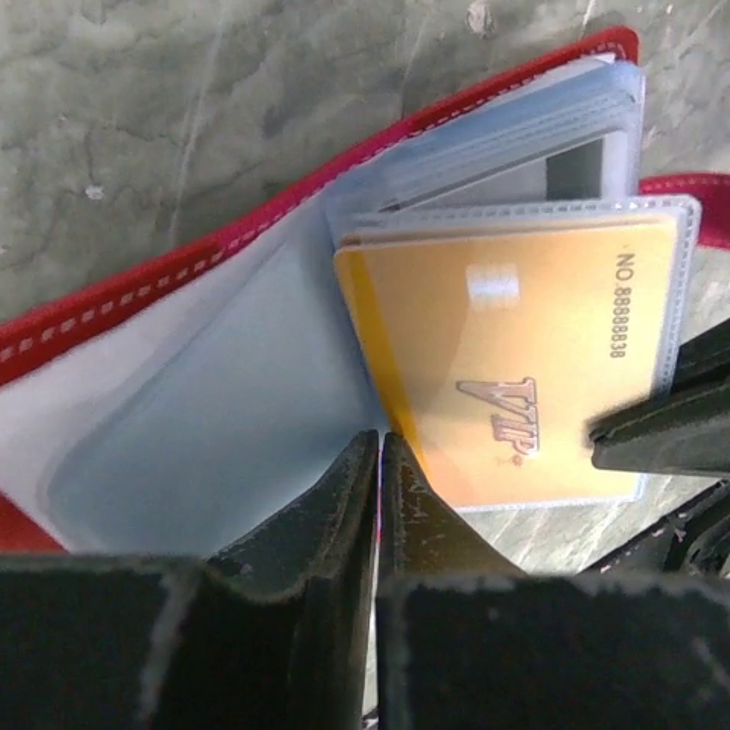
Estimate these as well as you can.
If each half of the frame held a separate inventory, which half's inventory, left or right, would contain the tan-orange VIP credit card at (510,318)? right
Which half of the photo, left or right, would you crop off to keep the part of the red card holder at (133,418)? right
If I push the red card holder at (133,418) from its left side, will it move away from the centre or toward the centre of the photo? toward the centre
